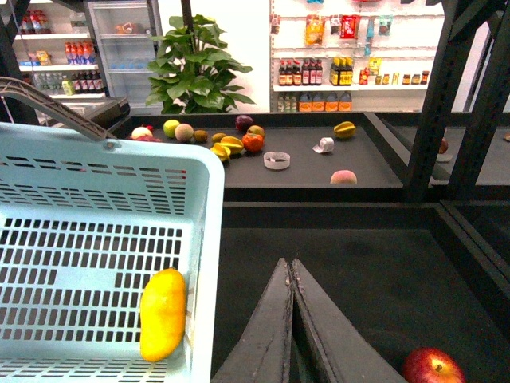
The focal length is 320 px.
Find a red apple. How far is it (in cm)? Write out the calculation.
Pixel: (432, 369)
Endpoints: (403, 365), (457, 365)
Span in the image = 457 − 403 = 54 px
Physical span ≈ 7.5 cm
Depth = focal length × physical span / span in the image = 320 × 7.5 / 54 = 44.4 cm
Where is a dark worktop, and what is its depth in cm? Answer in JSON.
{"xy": [358, 247], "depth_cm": 76.6}
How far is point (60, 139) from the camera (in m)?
0.329
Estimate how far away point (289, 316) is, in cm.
8.2
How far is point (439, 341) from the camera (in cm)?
55.2
